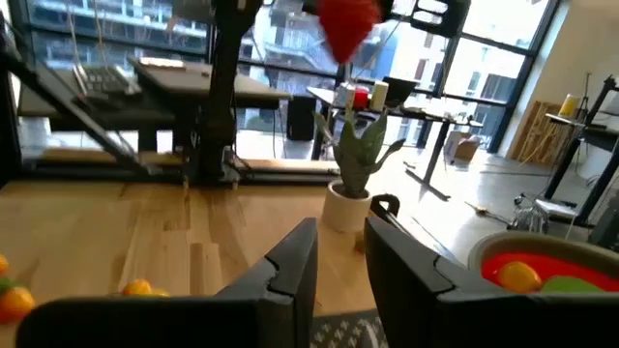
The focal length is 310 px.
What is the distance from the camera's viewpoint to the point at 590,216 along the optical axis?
2.98 meters

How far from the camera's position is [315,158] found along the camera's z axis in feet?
10.06

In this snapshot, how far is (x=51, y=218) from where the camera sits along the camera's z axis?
50.2 cm

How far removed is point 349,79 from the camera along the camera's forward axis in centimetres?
383.6

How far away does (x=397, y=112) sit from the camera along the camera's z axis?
2591mm

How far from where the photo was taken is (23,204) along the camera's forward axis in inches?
20.57

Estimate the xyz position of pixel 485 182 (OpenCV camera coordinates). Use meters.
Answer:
(2.159, 0.111, 3.963)

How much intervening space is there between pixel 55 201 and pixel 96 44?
3285mm

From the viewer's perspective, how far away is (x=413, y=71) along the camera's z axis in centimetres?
417.8

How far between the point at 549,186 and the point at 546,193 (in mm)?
92

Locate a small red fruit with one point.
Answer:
[346,23]

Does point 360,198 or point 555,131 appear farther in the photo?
point 555,131

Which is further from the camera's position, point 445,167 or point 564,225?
point 445,167

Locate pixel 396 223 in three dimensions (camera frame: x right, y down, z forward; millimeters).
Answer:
(176, 110, 685)

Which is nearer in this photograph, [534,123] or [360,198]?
[360,198]

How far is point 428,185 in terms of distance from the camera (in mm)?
3456

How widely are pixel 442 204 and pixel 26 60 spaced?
310.3 cm

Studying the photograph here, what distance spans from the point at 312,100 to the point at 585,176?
3677mm
